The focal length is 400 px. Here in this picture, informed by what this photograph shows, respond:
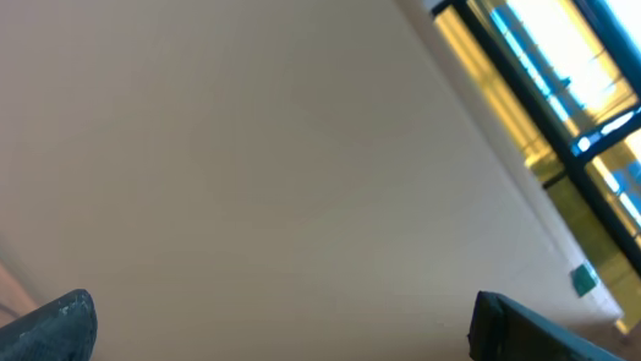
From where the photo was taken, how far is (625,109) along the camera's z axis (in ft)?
7.501

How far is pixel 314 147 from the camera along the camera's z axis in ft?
2.017

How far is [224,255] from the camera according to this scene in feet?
2.092

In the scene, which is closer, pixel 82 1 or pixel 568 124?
pixel 82 1

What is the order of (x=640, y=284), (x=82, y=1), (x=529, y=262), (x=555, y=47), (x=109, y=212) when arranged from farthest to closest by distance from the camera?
1. (x=640, y=284)
2. (x=555, y=47)
3. (x=529, y=262)
4. (x=109, y=212)
5. (x=82, y=1)

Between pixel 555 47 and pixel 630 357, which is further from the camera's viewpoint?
pixel 555 47

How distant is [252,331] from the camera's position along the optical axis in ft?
2.188

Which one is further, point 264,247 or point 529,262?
point 529,262

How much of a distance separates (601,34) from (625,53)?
15.9cm

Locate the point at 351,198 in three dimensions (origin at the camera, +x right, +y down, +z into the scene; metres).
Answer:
(0.048, 0.029, 0.636)

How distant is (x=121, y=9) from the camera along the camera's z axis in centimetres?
55.2

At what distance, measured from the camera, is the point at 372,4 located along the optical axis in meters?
0.581

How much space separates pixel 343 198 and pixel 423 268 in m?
0.179

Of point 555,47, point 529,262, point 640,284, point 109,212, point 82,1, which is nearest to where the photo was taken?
point 82,1

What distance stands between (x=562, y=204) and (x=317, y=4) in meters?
2.346

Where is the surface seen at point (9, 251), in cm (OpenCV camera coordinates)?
(-51.0, 11.7, 61.2)

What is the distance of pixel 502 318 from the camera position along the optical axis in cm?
9.0

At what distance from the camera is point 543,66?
225.9cm

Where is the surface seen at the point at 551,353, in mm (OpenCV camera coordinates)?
(40, 30, 74)

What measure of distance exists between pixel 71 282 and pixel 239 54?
0.462m

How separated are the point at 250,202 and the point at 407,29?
355mm

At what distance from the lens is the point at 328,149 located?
2.025 ft

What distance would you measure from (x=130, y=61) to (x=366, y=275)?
1.638 feet
